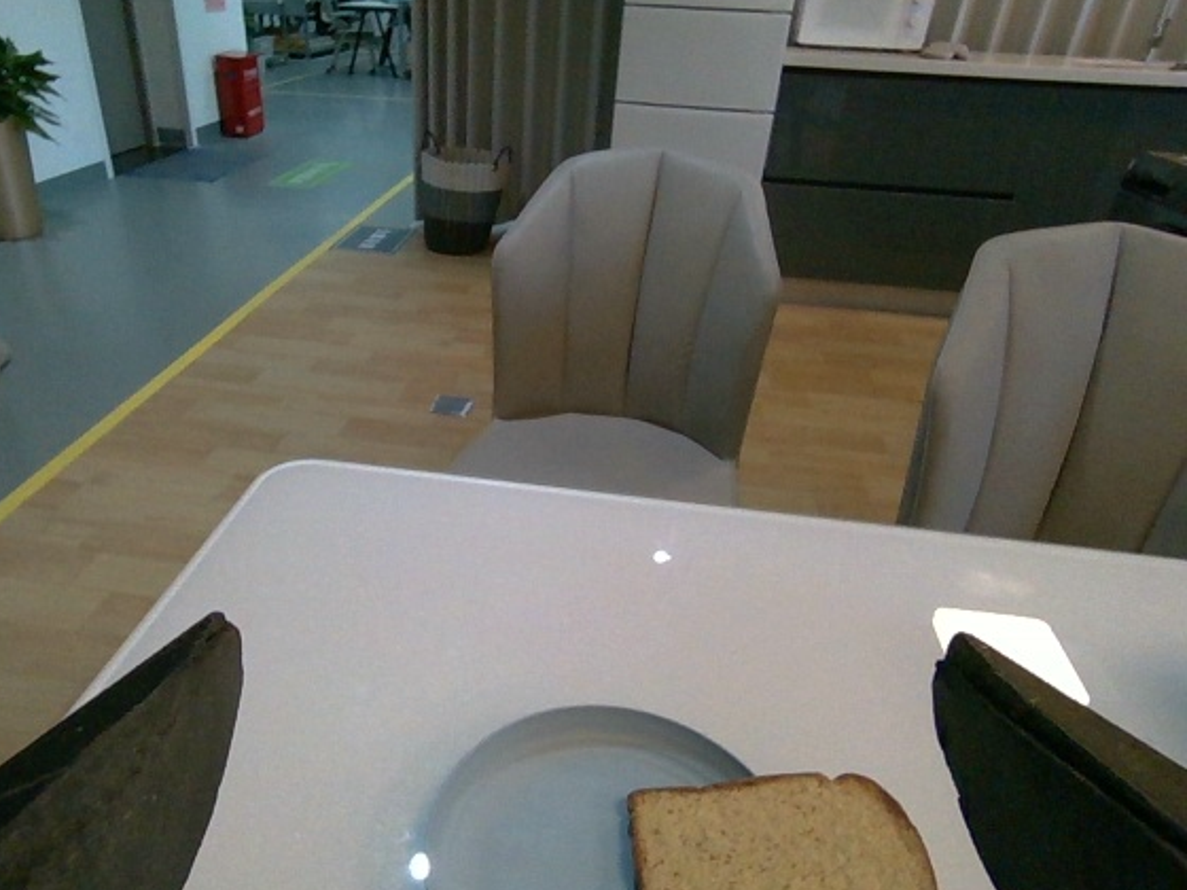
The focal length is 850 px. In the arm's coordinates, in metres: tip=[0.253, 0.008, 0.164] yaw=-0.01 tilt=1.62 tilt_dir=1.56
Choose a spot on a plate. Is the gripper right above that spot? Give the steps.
Plate: pixel (541, 823)
Spot straight below the gripper: below the picture
Offset right in the picture ≈ 0.022 m
Offset up in the picture ≈ 0.255 m
Picture right, in the arm's axes = (cos(yaw), sin(yaw)) = (cos(-0.01), sin(-0.01)) = (1.000, -0.010)
Picture up, in the arm's axes = (-sin(yaw), cos(yaw)) = (0.010, 1.000)
Move = offset right × picture right + offset up × picture up = 0.022 × (1.000, -0.010) + 0.255 × (0.010, 1.000) = (0.025, 0.255) m
Target = tip + move = (0.253, 0.008) + (0.025, 0.255) = (0.278, 0.263) m
Length of the move = √(0.025² + 0.255²) = 0.256 m
Lined up (within 0.02 m)? 0.256 ≥ 0.02, so no
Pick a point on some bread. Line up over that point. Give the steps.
Bread: pixel (783, 871)
Spot straight below the gripper: below the picture
Offset right in the picture ≈ 0.139 m
Offset up in the picture ≈ 0.200 m
Picture right, in the arm's axes = (cos(yaw), sin(yaw)) = (cos(-0.01), sin(-0.01)) = (1.000, -0.010)
Picture up, in the arm's axes = (-sin(yaw), cos(yaw)) = (0.010, 1.000)
Move = offset right × picture right + offset up × picture up = 0.139 × (1.000, -0.010) + 0.200 × (0.010, 1.000) = (0.141, 0.199) m
Target = tip + move = (0.253, 0.008) + (0.141, 0.199) = (0.394, 0.207) m
Length of the move = √(0.141² + 0.199²) = 0.244 m
Already lined up (within 0.02 m)? 0.244 ≥ 0.02, so no
